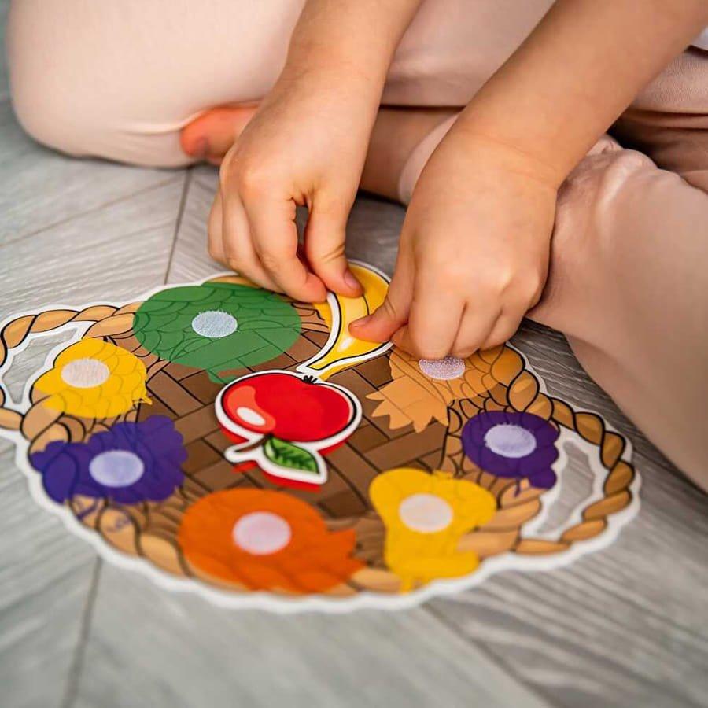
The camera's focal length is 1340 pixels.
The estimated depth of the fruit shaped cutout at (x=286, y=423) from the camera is 0.50 m.
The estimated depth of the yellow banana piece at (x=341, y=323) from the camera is 0.56 m.
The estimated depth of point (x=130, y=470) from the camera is 0.48 m.
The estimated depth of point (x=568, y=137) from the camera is 0.51 m.
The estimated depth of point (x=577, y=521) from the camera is 0.47 m.
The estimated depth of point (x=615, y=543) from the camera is 0.47 m.
